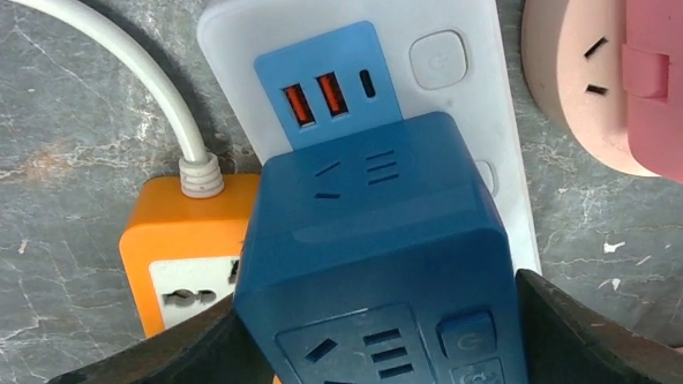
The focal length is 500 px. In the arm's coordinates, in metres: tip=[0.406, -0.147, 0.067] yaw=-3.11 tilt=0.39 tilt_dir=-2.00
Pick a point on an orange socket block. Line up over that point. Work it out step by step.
Orange socket block: at (182, 236)
Where the gripper would land: (397, 283)
Gap right in the picture ≈ -0.064 m
Gap up in the picture ≈ 0.007 m
Picture right, in the arm's axes = (cos(yaw), sin(yaw)) = (cos(-3.11), sin(-3.11)) = (-1.000, -0.032)
Picture up, in the arm's axes = (-sin(yaw), cos(yaw)) = (0.032, -1.000)
Move = gap right * picture right + gap up * picture up = -0.064 * (-1.000, -0.032) + 0.007 * (0.032, -1.000) = (0.064, -0.005) m
Goal = tip + move = (0.406, -0.147) + (0.064, -0.005) = (0.470, -0.152) m
Distance to move = sqrt(0.064^2 + (-0.005)^2) = 0.064 m
Lined up to begin with (within 0.02 m)? 0.064 >= 0.02, so no
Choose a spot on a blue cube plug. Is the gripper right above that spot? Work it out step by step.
Blue cube plug: at (376, 302)
Where the gripper would land: (397, 283)
Gap right in the picture ≈ -0.010 m
Gap up in the picture ≈ 0.021 m (measured in the arm's xy plane; from this camera angle, the point appears below the landing spot)
Picture right, in the arm's axes = (cos(yaw), sin(yaw)) = (cos(-3.11), sin(-3.11)) = (-1.000, -0.032)
Picture up, in the arm's axes = (-sin(yaw), cos(yaw)) = (0.032, -1.000)
Move = gap right * picture right + gap up * picture up = -0.010 * (-1.000, -0.032) + 0.021 * (0.032, -1.000) = (0.011, -0.021) m
Goal = tip + move = (0.406, -0.147) + (0.011, -0.021) = (0.417, -0.168) m
Distance to move = sqrt(0.011^2 + (-0.021)^2) = 0.024 m
Lined up (within 0.02 m)? 0.024 >= 0.02, so no
